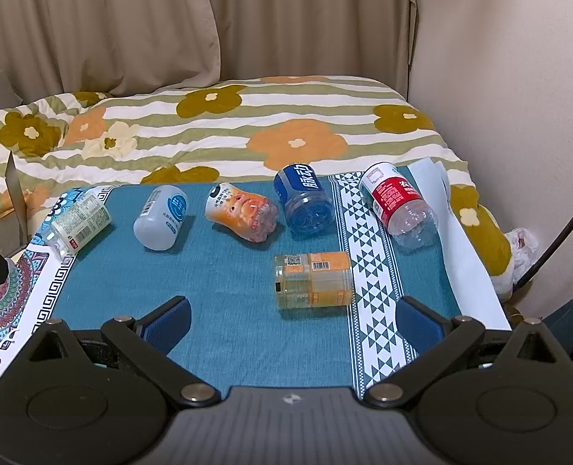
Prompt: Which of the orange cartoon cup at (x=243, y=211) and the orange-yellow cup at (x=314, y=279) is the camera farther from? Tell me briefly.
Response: The orange cartoon cup is the farther one.

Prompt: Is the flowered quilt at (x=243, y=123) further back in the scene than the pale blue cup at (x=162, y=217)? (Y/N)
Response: Y

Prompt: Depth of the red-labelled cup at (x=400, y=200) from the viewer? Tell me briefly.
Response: Approximately 0.393m.

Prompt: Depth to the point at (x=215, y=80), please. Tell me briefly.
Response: I'd say 1.264m.

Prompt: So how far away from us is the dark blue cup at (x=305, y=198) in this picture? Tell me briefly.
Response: Depth: 0.396m.

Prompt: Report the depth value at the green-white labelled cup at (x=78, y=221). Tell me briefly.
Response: It's about 0.400m away.

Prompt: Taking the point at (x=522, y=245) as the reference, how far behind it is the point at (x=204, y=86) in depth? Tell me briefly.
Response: Something like 0.567m.

